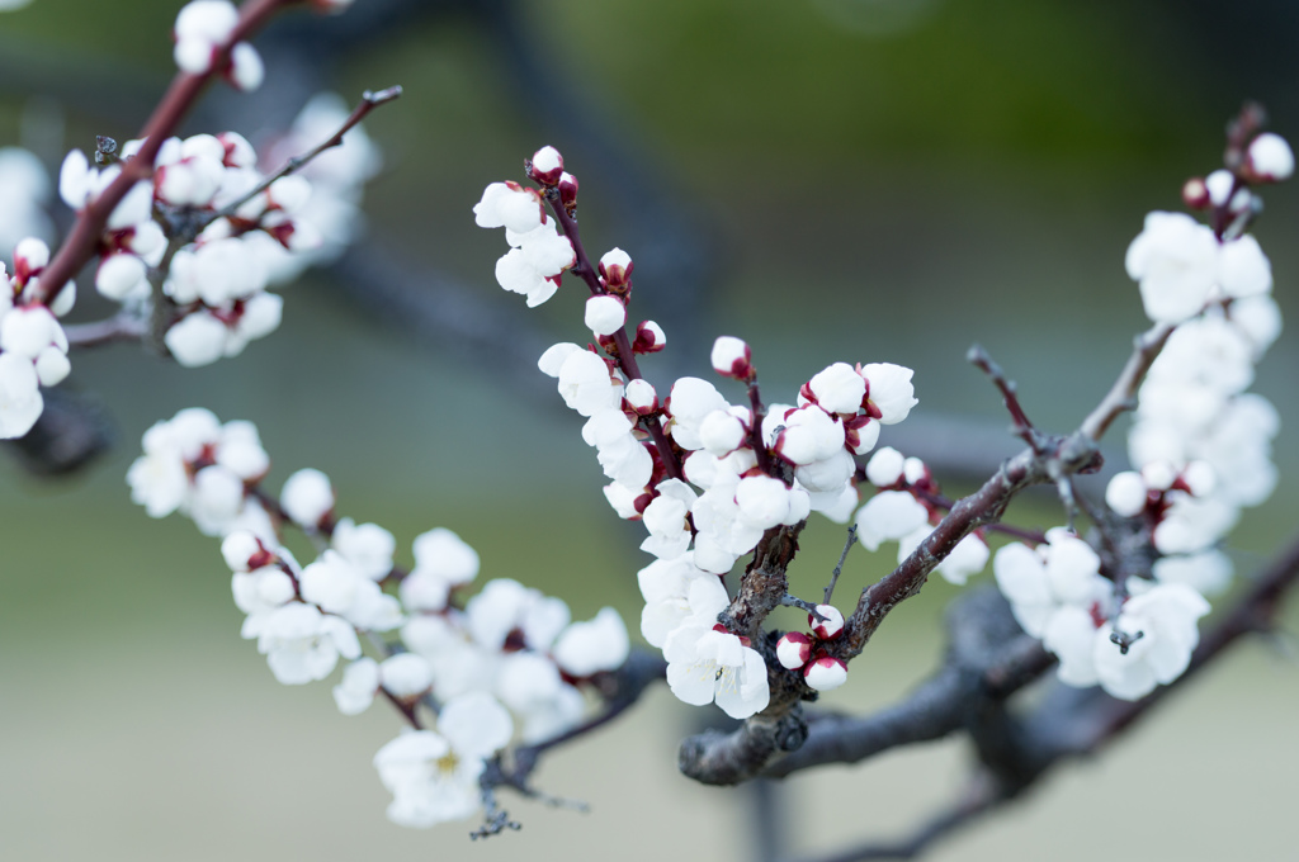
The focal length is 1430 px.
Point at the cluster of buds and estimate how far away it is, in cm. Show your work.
Location: (693, 446)
Endpoints: (533, 159), (829, 685)
Size in the image = √((829 − 533)² + (685 − 159)²) = 604 px
Actual size ≈ 11.0 cm
Distance = focal length × actual size / size in the image = 1430 × 11.0 / 604 = 26.0 cm
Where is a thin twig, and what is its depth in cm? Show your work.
Location: (618, 337)
Endpoints: (551, 186), (679, 478)
Size in the image = √((679 − 551)² + (478 − 186)²) = 319 px
Actual size ≈ 6.0 cm
Distance = focal length × actual size / size in the image = 1430 × 6.0 / 319 = 26.9 cm
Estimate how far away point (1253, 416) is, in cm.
40.4
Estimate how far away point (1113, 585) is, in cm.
32.6
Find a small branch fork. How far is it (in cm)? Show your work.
Location: (900, 583)
Endpoints: (681, 770), (1168, 330)
Size in the image = √((1168 − 681)² + (770 − 330)²) = 656 px
Actual size ≈ 12.6 cm
Distance = focal length × actual size / size in the image = 1430 × 12.6 / 656 = 27.5 cm
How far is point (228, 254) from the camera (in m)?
0.321
